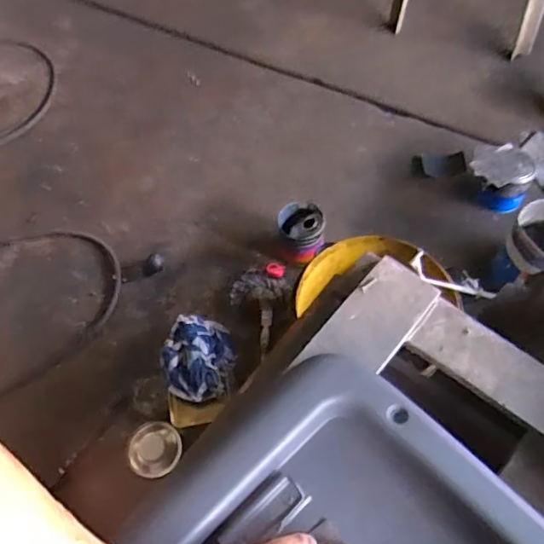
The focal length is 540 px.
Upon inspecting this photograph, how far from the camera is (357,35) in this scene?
1.655 m

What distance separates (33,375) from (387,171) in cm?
99.1

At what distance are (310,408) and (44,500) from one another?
0.201 metres

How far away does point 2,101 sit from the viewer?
1.579 meters

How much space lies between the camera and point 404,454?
0.419 m

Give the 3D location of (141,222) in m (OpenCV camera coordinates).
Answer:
(-0.318, -0.119, 1.320)

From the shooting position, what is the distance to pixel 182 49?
5.170 ft

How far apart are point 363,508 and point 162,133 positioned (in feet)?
3.994

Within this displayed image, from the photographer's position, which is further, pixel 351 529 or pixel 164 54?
pixel 164 54

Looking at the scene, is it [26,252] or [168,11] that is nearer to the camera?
[26,252]

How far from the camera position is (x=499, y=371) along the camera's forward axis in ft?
1.566

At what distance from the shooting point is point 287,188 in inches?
51.96

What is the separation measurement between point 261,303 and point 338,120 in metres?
0.551

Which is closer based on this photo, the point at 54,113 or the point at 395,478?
the point at 395,478

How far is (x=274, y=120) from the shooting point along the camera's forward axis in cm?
143.9

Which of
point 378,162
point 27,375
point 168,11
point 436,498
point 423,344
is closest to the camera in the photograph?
point 436,498

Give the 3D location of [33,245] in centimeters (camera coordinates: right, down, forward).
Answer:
(-58.4, -6.6, 132.9)

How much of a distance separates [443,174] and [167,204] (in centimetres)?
69.3

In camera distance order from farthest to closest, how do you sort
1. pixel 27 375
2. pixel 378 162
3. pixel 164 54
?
pixel 164 54 > pixel 378 162 > pixel 27 375

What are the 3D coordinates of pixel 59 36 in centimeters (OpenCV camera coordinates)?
(-65.3, -72.3, 166.4)

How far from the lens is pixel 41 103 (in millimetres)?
1541

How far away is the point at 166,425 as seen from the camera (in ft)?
3.239

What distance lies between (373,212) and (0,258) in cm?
93.3
